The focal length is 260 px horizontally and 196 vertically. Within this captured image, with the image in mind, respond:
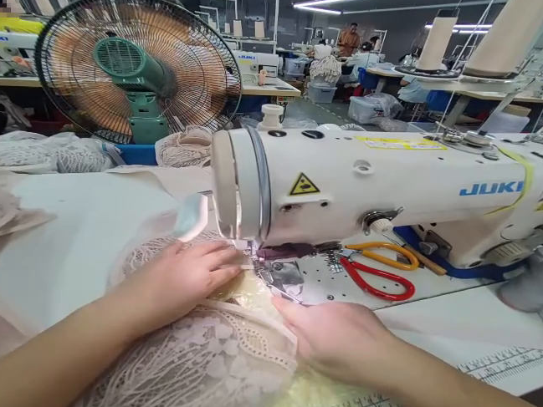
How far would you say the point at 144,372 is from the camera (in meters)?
0.235

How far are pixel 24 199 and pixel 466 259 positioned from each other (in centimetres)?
65.3

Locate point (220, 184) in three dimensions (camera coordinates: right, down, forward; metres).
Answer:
(-0.031, -0.016, 0.168)

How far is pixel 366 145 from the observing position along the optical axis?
0.201 meters

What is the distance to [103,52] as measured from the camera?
52.3 cm

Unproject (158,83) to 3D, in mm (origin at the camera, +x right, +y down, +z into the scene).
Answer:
(-277, -398, 650)

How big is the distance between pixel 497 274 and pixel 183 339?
16.55 inches

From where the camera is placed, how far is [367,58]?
3818 mm

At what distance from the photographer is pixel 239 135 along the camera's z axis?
177 mm

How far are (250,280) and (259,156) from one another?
241mm

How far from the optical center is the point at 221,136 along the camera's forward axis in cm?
17.9

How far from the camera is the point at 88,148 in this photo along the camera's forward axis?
2.062 feet

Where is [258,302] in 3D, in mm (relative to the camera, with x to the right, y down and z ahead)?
(-12, 148, 315)

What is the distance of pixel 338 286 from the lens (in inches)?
13.46

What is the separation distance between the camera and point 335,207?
0.183 meters
